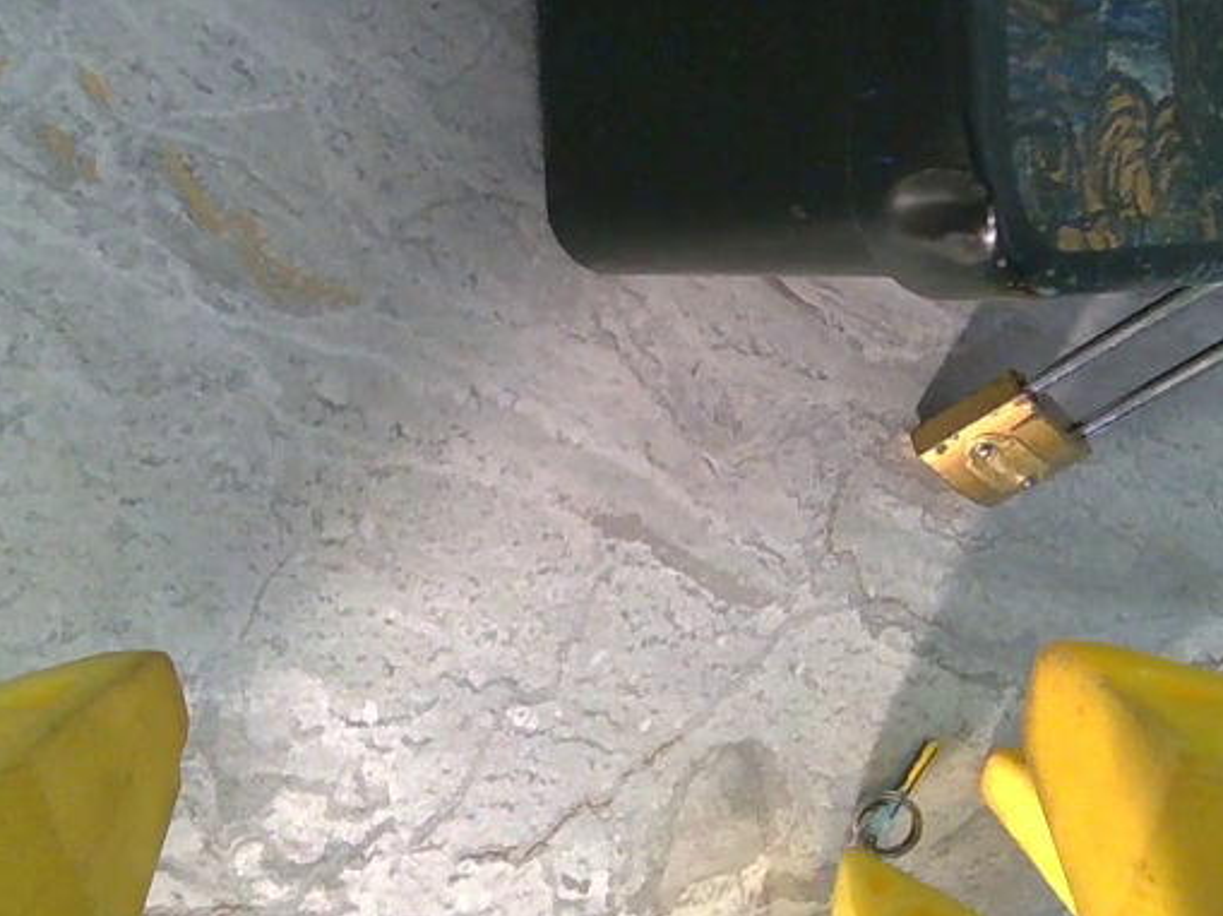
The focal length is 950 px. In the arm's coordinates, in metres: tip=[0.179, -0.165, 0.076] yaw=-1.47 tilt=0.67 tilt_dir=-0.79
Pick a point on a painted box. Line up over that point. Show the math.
Painted box: pixel (1164, 8)
Where the gripper would land: (382, 553)
Gap right in the picture: about 0.056 m
Gap up in the picture: about 0.070 m
Picture right, in the arm's axes = (cos(yaw), sin(yaw)) = (cos(-1.47), sin(-1.47)) = (0.101, -0.995)
Picture up, in the arm's axes = (-sin(yaw), cos(yaw)) = (0.995, 0.101)
Move = gap right * picture right + gap up * picture up = 0.056 * (0.101, -0.995) + 0.070 * (0.995, 0.101) = (0.075, -0.049) m
Goal = tip + move = (0.179, -0.165) + (0.075, -0.049) = (0.254, -0.214) m
Length of the move = sqrt(0.075^2 + (-0.049)^2) = 0.090 m
Lined up before the move (within 0.02 m)? 0.090 >= 0.02, so no
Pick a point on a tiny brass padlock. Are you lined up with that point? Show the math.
Tiny brass padlock: pixel (995, 438)
Where the gripper would land: (382, 553)
Gap right in the picture: about 0.122 m
Gap up in the picture: about 0.011 m
Picture right, in the arm's axes = (cos(yaw), sin(yaw)) = (cos(-1.47), sin(-1.47)) = (0.101, -0.995)
Picture up, in the arm's axes = (-sin(yaw), cos(yaw)) = (0.995, 0.101)
Move = gap right * picture right + gap up * picture up = 0.122 * (0.101, -0.995) + 0.011 * (0.995, 0.101) = (0.023, -0.120) m
Goal = tip + move = (0.179, -0.165) + (0.023, -0.120) = (0.202, -0.285) m
Length of the move = sqrt(0.023^2 + (-0.120)^2) = 0.122 m
Lined up (within 0.02 m)? 0.122 >= 0.02, so no
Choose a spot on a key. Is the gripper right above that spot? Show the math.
Key: pixel (899, 806)
Where the gripper would land: (382, 553)
Gap right in the picture: about 0.121 m
Gap up in the picture: about -0.077 m
Picture right, in the arm's axes = (cos(yaw), sin(yaw)) = (cos(-1.47), sin(-1.47)) = (0.101, -0.995)
Picture up, in the arm's axes = (-sin(yaw), cos(yaw)) = (0.995, 0.101)
Move = gap right * picture right + gap up * picture up = 0.121 * (0.101, -0.995) + (-0.077) * (0.995, 0.101) = (-0.064, -0.128) m
Goal = tip + move = (0.179, -0.165) + (-0.064, -0.128) = (0.115, -0.293) m
Length of the move = sqrt((-0.064)^2 + (-0.128)^2) = 0.143 m
Lined up (within 0.02 m)? 0.143 >= 0.02, so no
